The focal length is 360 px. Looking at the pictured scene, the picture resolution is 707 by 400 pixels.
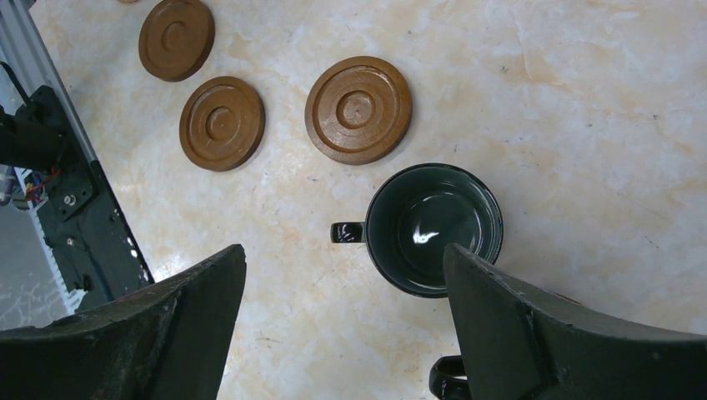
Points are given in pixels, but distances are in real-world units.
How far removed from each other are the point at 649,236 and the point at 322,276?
28.1cm

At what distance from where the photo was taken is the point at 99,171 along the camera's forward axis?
0.47 metres

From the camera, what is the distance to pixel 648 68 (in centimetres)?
29.4

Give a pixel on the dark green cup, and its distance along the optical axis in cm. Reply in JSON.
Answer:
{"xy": [433, 229], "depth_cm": 31.6}

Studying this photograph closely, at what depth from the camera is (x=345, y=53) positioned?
37.9 cm

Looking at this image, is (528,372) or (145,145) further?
(145,145)

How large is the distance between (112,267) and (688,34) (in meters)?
0.63

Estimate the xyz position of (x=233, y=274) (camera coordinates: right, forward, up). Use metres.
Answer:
(-0.043, 0.130, -0.026)

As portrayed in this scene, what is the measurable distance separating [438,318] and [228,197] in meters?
0.26

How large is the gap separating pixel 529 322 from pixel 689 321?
29.2cm

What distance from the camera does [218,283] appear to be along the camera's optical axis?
0.12 meters

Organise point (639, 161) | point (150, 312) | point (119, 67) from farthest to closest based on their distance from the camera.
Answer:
point (119, 67)
point (639, 161)
point (150, 312)

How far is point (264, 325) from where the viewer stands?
373mm

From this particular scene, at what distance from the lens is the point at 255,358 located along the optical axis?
373mm

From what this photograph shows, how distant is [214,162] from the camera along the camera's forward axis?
1.321 ft

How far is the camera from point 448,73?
13.54 inches

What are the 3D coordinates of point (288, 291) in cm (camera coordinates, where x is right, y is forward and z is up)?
(-6.7, 36.9, -9.1)

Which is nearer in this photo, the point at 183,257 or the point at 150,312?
the point at 150,312
